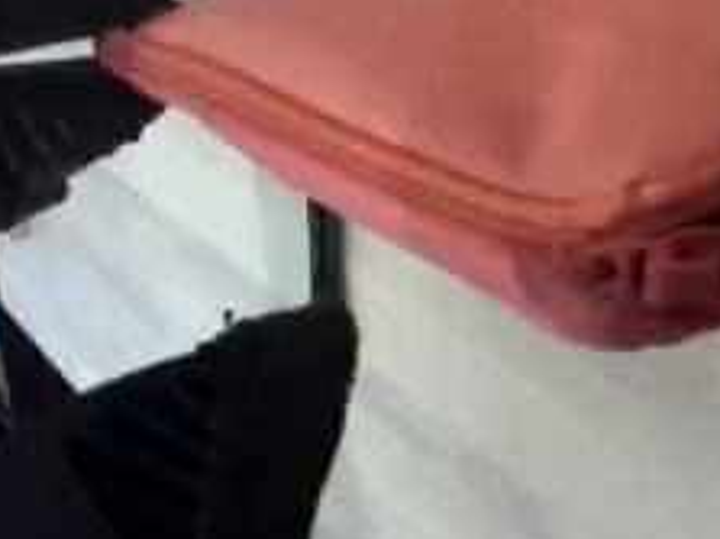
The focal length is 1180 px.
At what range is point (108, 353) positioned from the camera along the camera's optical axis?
839 mm

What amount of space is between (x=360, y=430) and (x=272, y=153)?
0.26 metres

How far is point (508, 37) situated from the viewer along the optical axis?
0.24 meters

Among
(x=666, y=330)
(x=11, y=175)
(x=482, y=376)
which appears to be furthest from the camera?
(x=482, y=376)

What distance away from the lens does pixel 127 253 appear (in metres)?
0.73

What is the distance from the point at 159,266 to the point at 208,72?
406mm

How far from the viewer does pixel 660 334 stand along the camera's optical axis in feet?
0.67

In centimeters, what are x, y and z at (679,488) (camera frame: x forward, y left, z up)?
(33.4, -9.2, -6.4)

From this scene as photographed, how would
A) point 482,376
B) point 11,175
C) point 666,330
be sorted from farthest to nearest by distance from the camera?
point 482,376, point 11,175, point 666,330

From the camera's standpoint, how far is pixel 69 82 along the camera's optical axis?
0.34 meters

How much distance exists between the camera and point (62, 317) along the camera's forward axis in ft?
3.00

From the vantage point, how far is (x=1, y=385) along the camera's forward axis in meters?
1.54

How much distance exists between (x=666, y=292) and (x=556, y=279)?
0.068 feet

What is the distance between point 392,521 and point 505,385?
13.7 centimetres

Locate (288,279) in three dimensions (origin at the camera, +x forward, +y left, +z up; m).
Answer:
(0.540, 0.029, -0.004)

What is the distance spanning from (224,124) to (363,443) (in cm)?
25.4

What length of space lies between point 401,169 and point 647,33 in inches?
2.19

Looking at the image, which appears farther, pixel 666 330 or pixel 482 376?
pixel 482 376

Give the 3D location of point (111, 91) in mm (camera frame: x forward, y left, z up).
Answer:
(343, 66, 49)

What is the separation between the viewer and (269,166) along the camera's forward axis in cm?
28.7

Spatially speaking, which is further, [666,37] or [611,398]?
[611,398]

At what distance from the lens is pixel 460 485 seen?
1.491ft

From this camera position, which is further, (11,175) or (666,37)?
(11,175)
